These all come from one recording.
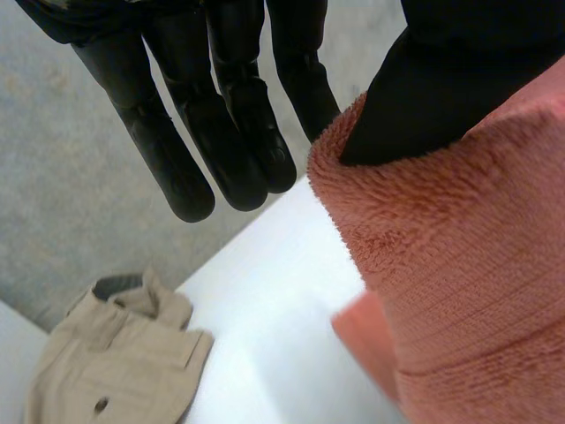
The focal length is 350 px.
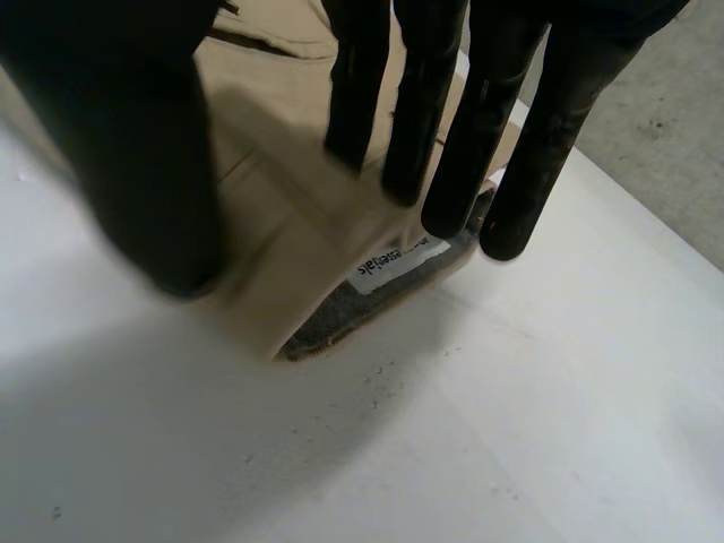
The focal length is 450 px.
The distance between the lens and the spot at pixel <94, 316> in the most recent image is 0.106 m.
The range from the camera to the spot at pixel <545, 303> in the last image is 0.226 m.
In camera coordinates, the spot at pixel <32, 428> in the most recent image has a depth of 0.086 m.
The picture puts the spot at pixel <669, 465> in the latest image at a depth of 0.186 m.
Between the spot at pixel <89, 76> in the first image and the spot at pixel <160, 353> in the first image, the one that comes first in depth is the spot at pixel <160, 353> in the first image.
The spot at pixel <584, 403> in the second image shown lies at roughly 0.184 m from the camera.
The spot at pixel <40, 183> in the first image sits 0.578 m from the camera.
